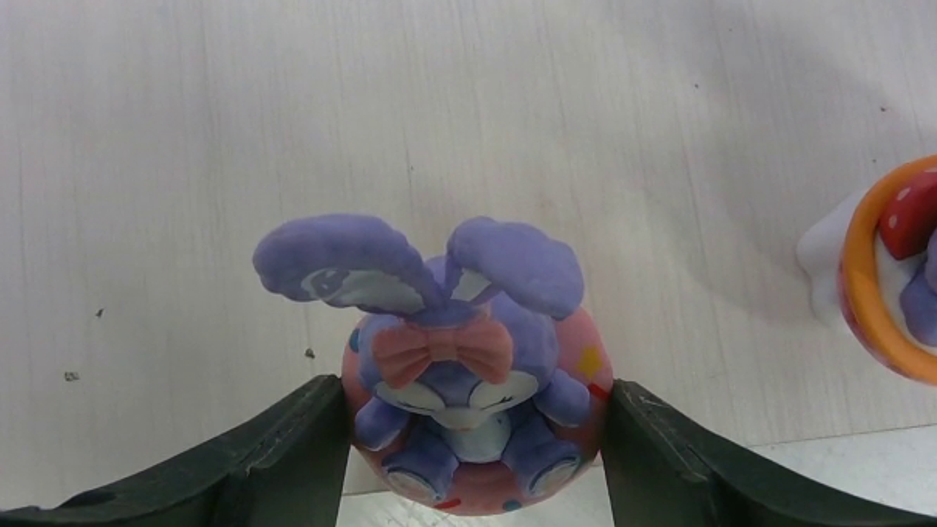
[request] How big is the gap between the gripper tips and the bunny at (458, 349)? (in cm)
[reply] 4.3
